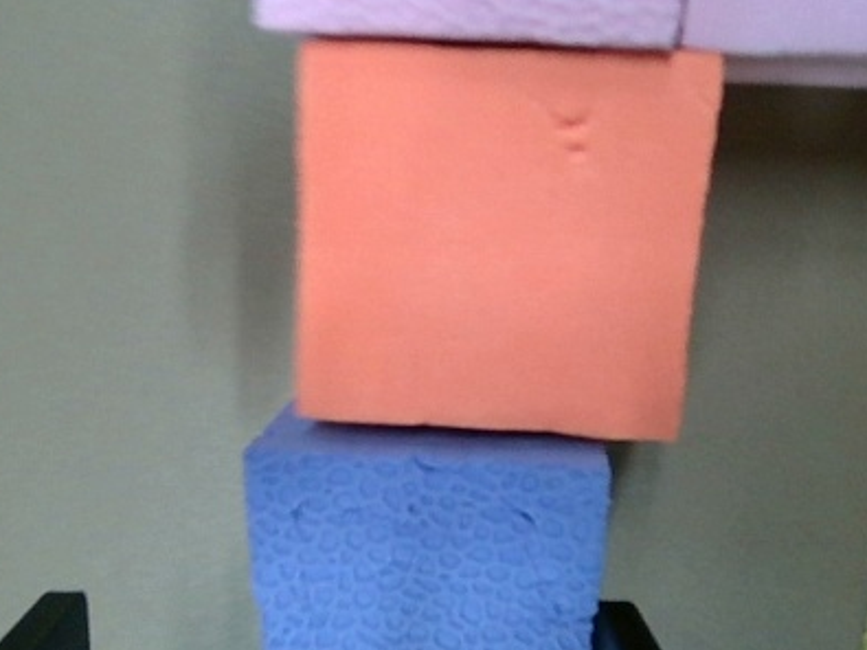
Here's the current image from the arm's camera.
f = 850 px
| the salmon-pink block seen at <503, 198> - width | 2.3 in |
